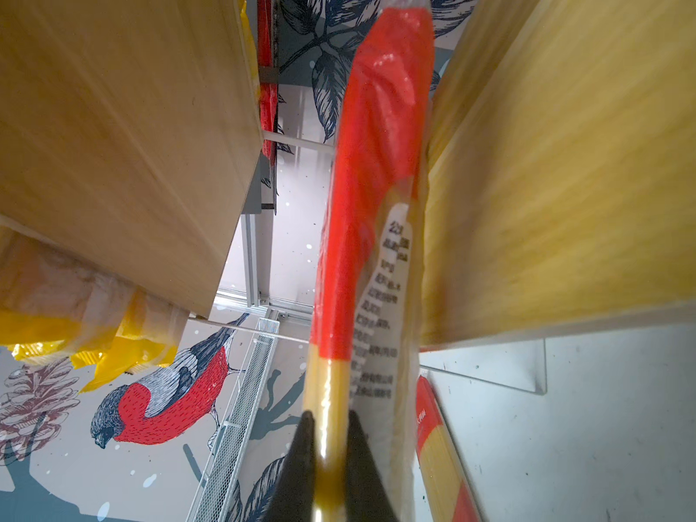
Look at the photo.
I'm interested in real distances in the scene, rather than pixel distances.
A straight line from the point at column 427, row 424 to the point at column 147, row 279 would be 44 centimetres long.
Of the point at column 84, row 149 and the point at column 636, row 162, the camera is closer to the point at column 636, row 162.
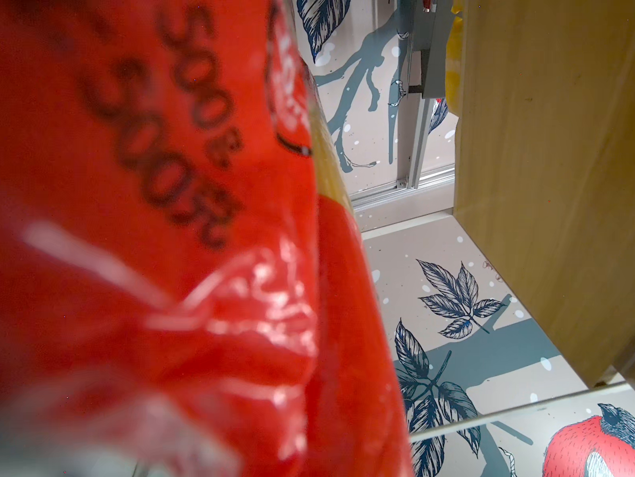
A straight line from the point at column 533, row 214 to the point at column 391, row 163 would be 58 centimetres long.
Of the point at column 503, row 16 and the point at column 464, row 144, the camera is closer to the point at column 503, row 16.
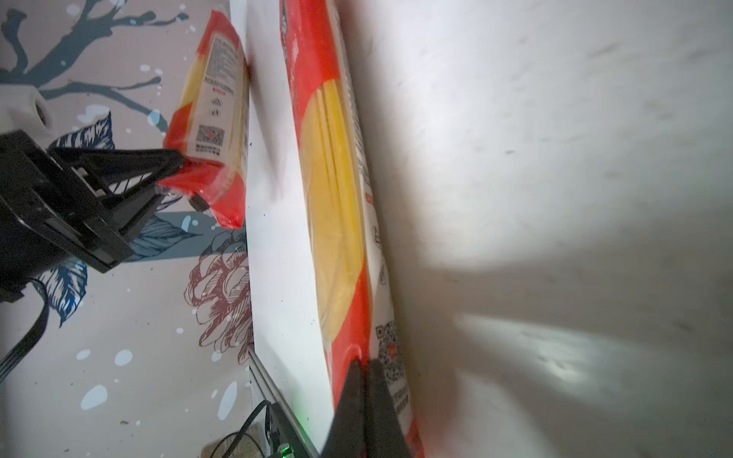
A straight line from the point at column 556, row 215 to the point at column 160, row 186 would be 28 centimetres long.
Of the point at column 108, row 57 and the point at column 160, row 186, the camera is closer to the point at column 160, row 186.
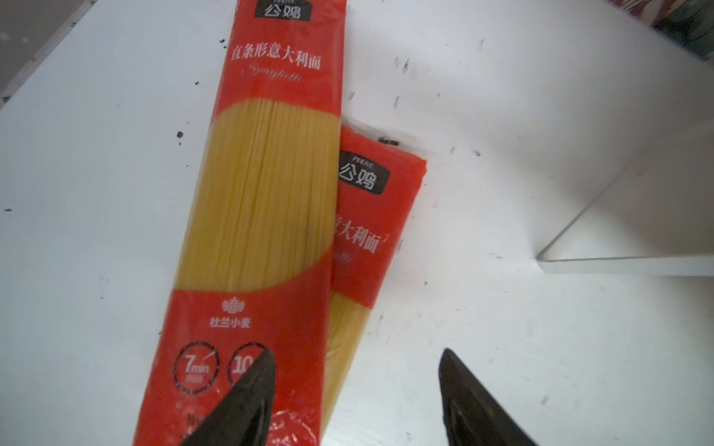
A straight line from the point at column 57, row 339 to the point at column 494, row 189 would be 32 centimetres long.
Of the point at column 103, row 32 and the point at column 57, row 339, the camera is closer to the point at column 57, row 339.
